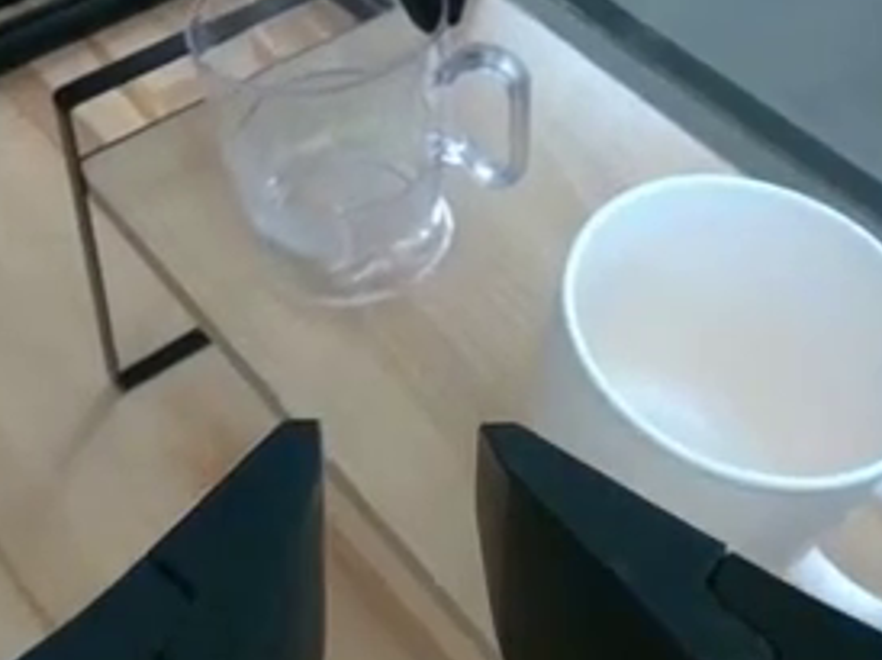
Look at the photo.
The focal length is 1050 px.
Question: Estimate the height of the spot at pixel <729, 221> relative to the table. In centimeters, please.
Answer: 23

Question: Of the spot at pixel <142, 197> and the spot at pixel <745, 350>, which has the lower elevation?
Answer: spot at pixel <142, 197>

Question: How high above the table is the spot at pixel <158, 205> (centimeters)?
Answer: 15

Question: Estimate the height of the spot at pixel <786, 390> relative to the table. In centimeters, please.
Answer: 20

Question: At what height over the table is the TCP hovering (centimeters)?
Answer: 33

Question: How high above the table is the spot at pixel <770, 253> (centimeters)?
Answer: 23

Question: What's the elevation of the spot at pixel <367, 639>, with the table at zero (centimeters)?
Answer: 0

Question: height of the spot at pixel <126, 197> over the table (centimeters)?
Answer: 15

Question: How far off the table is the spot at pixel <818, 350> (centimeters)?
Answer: 22

